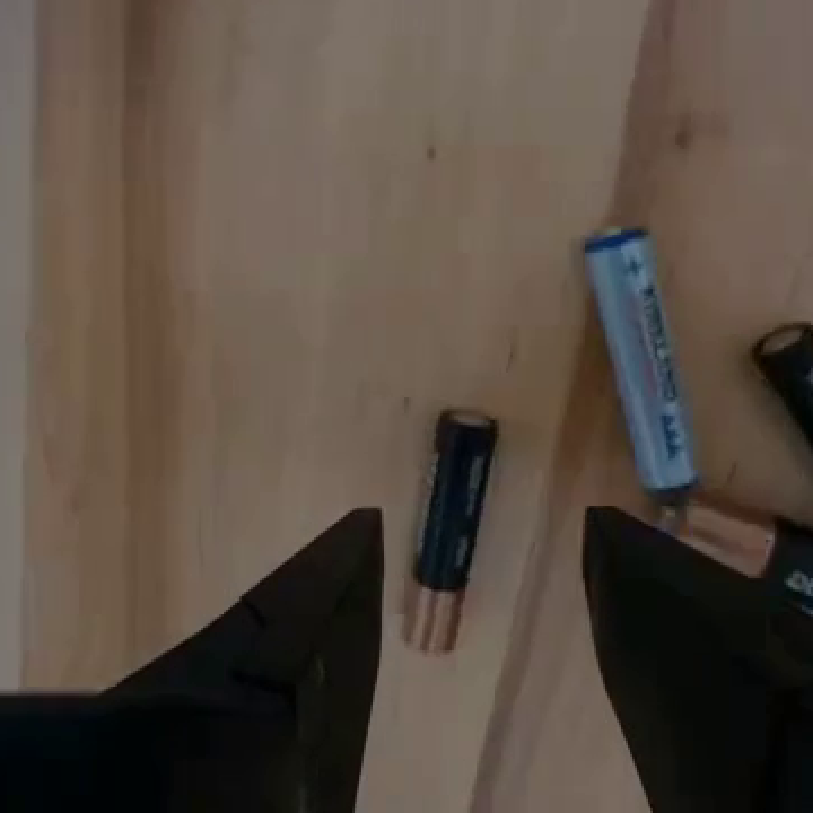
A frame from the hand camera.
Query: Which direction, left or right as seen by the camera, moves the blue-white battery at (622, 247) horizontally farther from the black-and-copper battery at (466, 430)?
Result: right
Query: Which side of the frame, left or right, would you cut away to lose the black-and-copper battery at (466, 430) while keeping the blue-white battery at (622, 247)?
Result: left
